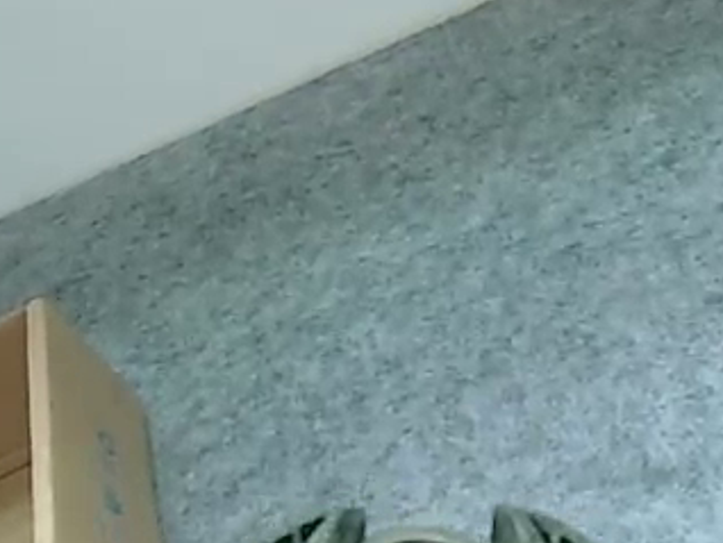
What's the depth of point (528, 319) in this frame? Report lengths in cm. 29.1 centimetres
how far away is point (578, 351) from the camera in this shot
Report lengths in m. 0.275 metres
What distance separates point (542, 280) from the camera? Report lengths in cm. 30.0 centimetres
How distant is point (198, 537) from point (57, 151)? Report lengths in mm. 221 millimetres
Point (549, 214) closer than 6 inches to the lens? no
